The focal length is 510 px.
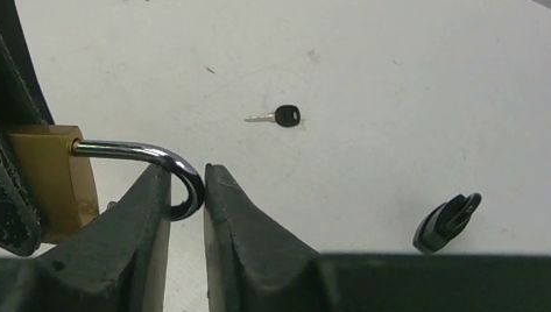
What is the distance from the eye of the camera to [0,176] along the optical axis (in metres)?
0.12

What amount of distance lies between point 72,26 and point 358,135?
37.4 centimetres

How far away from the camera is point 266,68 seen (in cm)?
61.7

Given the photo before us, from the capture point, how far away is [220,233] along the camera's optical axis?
0.10 metres

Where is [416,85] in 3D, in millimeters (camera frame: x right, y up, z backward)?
(167, 86, -637)

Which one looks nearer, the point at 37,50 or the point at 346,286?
the point at 346,286

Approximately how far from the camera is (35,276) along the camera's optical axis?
0.04m

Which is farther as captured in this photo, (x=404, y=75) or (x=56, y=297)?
(x=404, y=75)

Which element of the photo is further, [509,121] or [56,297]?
[509,121]

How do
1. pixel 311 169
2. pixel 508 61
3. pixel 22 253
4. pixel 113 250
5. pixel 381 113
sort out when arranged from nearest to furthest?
pixel 113 250
pixel 22 253
pixel 311 169
pixel 381 113
pixel 508 61

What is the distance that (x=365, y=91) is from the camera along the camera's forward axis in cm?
62.4

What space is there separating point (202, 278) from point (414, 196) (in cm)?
24.4

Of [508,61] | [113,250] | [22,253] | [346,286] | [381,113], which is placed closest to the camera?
[346,286]

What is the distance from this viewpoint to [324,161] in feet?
1.90

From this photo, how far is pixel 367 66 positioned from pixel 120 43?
306 mm

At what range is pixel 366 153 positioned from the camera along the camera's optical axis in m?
0.59

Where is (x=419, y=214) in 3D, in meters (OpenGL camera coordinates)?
(0.149, -0.060, -0.571)

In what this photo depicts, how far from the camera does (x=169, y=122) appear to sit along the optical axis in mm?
568

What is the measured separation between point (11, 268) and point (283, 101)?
571mm

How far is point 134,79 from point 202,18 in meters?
0.12

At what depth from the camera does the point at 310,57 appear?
631 mm

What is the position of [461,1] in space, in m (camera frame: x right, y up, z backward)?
(0.246, 0.208, -0.703)

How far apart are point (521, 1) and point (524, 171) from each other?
254 mm
